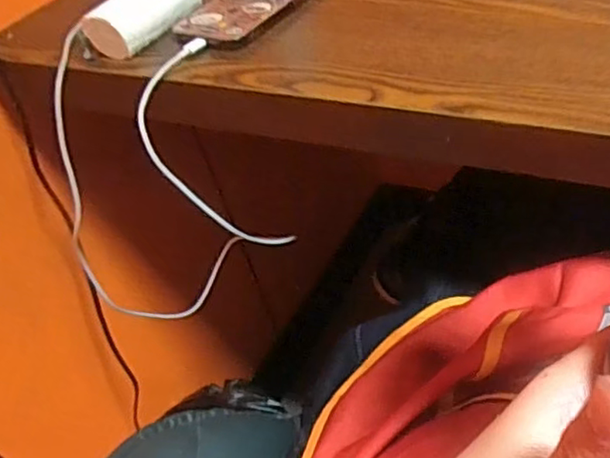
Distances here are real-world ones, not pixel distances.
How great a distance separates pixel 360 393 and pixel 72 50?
354 mm

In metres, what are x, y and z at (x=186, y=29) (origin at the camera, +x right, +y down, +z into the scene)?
(-0.086, -0.154, 0.543)

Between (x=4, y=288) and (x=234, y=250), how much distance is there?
13.61 inches

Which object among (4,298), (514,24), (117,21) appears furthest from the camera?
(4,298)

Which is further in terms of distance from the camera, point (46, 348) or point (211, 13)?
point (46, 348)

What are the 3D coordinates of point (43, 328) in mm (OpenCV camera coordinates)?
(-260, 107, 700)

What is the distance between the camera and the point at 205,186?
88.4 centimetres

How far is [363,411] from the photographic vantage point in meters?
0.418

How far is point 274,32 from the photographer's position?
535 mm

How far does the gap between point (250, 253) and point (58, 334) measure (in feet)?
1.059

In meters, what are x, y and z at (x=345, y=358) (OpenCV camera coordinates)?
(0.037, 0.114, 0.534)

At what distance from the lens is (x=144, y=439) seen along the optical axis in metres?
0.504

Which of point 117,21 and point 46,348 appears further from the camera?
point 46,348

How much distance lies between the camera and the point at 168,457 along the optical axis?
0.490 metres

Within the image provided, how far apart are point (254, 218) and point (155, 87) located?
1.576 ft

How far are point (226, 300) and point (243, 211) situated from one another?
0.134 meters

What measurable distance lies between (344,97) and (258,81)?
72mm

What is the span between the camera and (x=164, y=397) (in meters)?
0.879

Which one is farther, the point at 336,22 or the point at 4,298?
the point at 4,298

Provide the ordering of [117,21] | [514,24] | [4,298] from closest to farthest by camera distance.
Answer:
1. [514,24]
2. [117,21]
3. [4,298]

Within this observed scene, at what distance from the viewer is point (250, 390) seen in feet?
2.750

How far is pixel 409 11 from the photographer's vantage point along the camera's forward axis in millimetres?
524

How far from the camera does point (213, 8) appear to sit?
0.564m
